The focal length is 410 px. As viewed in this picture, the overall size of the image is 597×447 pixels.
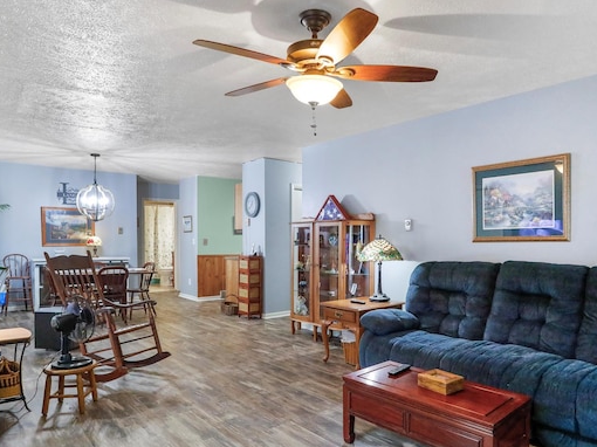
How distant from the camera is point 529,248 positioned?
344 cm

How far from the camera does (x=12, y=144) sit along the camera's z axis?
19.0 feet

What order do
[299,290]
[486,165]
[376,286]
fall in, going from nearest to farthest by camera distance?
1. [486,165]
2. [376,286]
3. [299,290]

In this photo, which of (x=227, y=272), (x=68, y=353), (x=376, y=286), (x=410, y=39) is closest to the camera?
(x=410, y=39)

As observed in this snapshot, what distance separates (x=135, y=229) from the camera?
8415 millimetres

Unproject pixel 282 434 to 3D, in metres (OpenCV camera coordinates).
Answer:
(-0.10, 1.36, 2.62)

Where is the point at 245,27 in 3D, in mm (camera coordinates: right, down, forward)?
(-307, -1151, 2519)

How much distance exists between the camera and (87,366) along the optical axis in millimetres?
3099

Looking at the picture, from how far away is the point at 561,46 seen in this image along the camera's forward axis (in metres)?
2.63

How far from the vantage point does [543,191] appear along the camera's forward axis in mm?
3357

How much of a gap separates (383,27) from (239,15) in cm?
83

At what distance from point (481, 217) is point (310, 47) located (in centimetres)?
242

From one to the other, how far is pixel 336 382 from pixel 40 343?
3.33 metres

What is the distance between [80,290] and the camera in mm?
3683

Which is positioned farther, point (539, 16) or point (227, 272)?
point (227, 272)

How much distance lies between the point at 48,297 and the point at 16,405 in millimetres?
3313

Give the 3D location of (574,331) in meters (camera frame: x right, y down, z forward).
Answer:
(1.87, 0.74, 2.67)

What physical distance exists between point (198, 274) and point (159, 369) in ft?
14.5

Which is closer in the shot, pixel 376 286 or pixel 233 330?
pixel 376 286

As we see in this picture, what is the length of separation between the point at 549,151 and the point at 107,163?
21.4 ft

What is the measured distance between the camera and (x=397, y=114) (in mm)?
4187

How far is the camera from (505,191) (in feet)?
11.8
